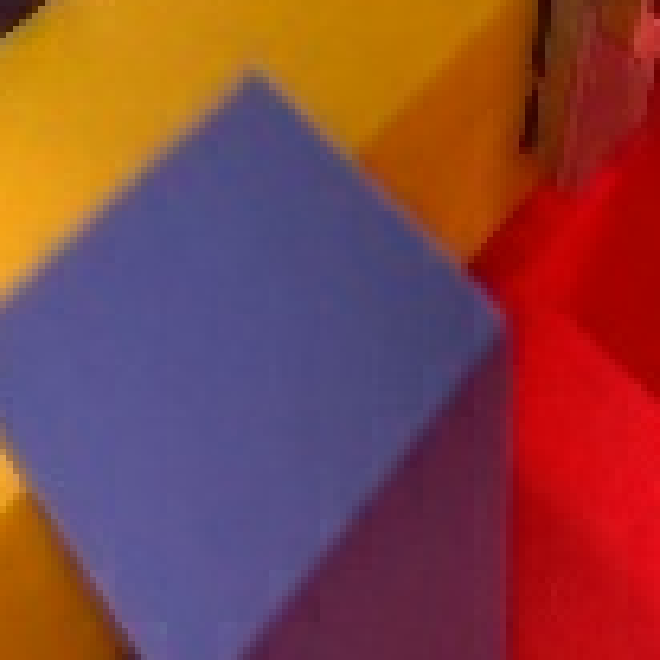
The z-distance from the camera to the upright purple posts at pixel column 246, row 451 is 6.8 centimetres.
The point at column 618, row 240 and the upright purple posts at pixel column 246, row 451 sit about 11.7 centimetres from each other.
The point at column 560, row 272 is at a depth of 16.1 centimetres.
